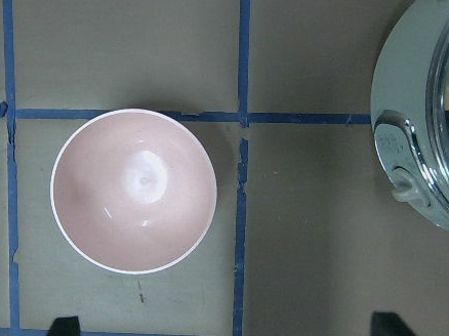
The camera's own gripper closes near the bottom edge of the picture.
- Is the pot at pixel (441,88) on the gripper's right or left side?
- right
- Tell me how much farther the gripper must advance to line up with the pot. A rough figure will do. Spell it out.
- nineteen centimetres
